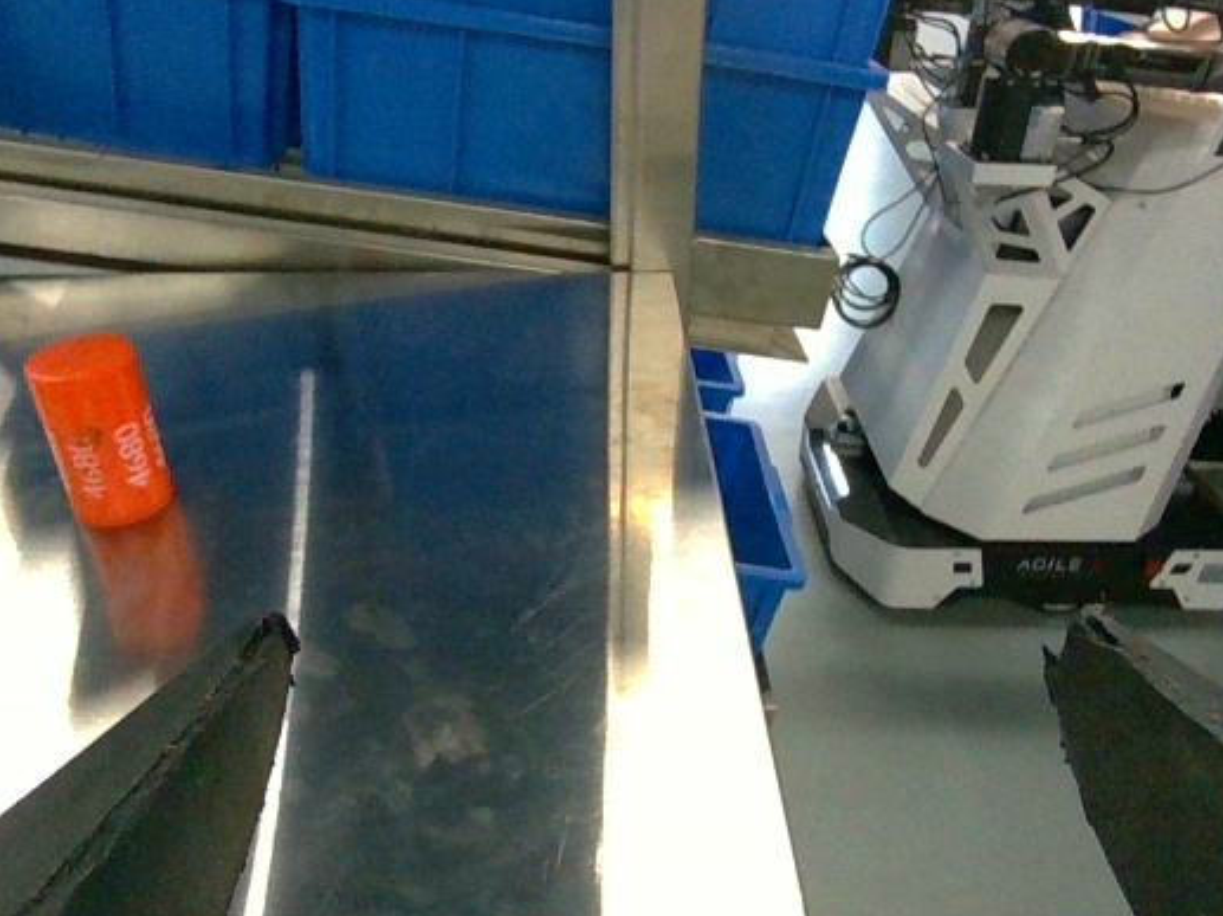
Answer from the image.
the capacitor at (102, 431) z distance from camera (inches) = 17.1
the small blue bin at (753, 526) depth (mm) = 1202
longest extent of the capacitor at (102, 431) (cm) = 9.4
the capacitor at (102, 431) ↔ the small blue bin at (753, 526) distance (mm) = 893
